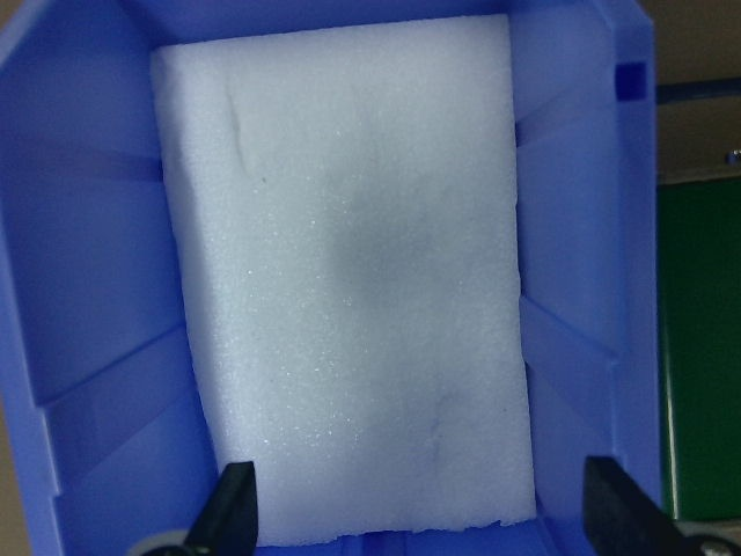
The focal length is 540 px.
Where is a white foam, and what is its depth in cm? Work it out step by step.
Position in the image: (340, 159)
Edges: (328, 30), (375, 530)
Apparent span = √((375 - 328)² + (530 - 30)²) = 502 px
Physical span ≈ 25.1 cm
Distance from the camera = focal length · physical span / apparent span = 540 · 25.1 / 502 = 27.0 cm
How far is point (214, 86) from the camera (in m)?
0.259
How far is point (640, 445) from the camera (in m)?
0.162
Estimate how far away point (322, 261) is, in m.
0.266
